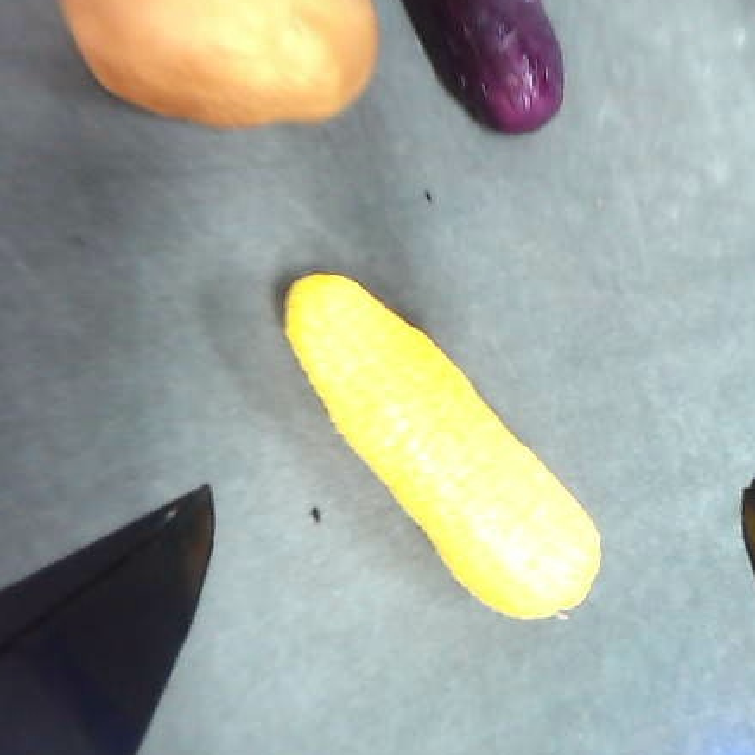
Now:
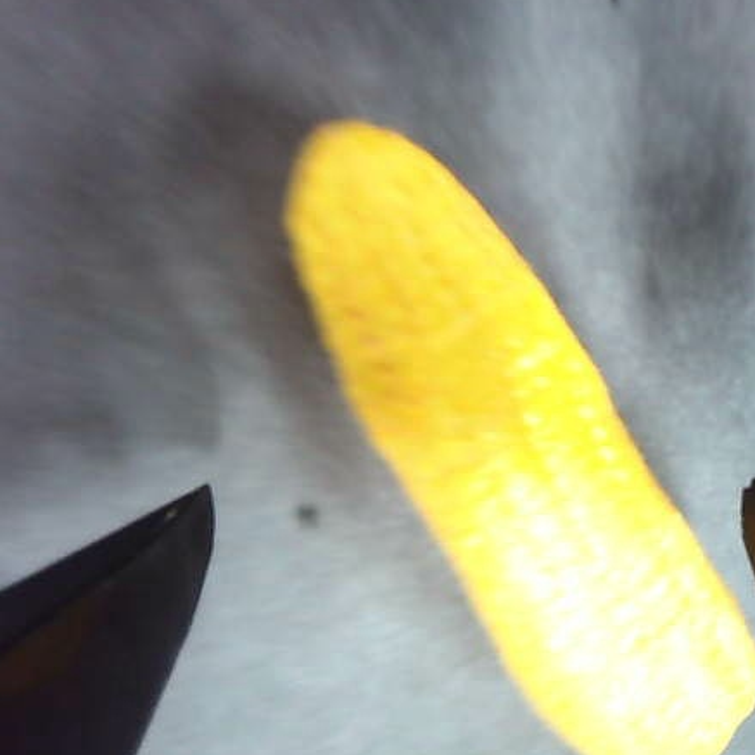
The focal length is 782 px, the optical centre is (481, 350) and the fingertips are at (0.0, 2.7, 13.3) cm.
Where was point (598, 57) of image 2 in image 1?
[428, 230]
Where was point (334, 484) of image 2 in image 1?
[328, 492]
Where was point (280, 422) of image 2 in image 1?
[290, 458]
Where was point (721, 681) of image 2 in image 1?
[574, 538]
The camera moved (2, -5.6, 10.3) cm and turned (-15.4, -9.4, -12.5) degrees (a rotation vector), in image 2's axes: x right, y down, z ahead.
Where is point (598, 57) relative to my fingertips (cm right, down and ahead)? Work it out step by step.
Same point in image 1: (428, 230)
Lens distortion: small
Corrected for the turn = (428, 230) rotated by (15.4, 9.4, 12.5) degrees = (612, 5)
Disparity in y = 5 - 57 = -52 px
Pixels from centre = 5 - 350 = -345 px
Depth = (focal length * move down - pixels from centre * move ahead) / disparity = (782 * (-5.6) - (-345) * 10.3) / (-52) = (-4379.2 - (-3553.5)) / (-52) = -825.7 / (-52) = 15.9 cm
Right of the camera = (x - centre x) * depth / focal length = (598 - 481) * 15.9 / 782 = 2.4 cm
Down from the camera = (y - centre y) * depth / focal length = (57 - 350) * 15.9 / 782 = -6.0 cm
From the fingertips = (right, down, depth) - fingertips = (2.4, -6.0, 15.9) - (0.0, 2.7, 13.3) = (2.4, -8.7, 2.6) cm
If I closed now, would that point be between the fingertips? no
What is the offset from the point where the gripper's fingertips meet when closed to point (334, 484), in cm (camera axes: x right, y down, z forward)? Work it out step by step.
Same point in image 1: (328, 492)
Lens distortion: small
Corrected for the turn = (328, 492) rotated by (15.4, 9.4, 12.5) degrees = (455, 259)
Disparity in y = 259 - 484 = -225 px
Pixels from centre = 259 - 350 = -91 px
Depth = (focal length * move down - pixels from centre * move ahead) / disparity = (782 * (-5.6) - (-91) * 10.3) / (-225) = (-4379.2 - (-937.3)) / (-225) = -3441.9 / (-225) = 15.3 cm
Right of the camera = (x - centre x) * depth / focal length = (334 - 481) * 15.3 / 782 = -2.9 cm
Down from the camera = (y - centre y) * depth / focal length = (484 - 350) * 15.3 / 782 = 2.6 cm
From the fingertips = (right, down, depth) - fingertips = (-2.9, 2.6, 15.3) - (0.0, 2.7, 13.3) = (-2.9, -0.1, 2.0) cm
If I closed now, would that point be between the fingertips? no
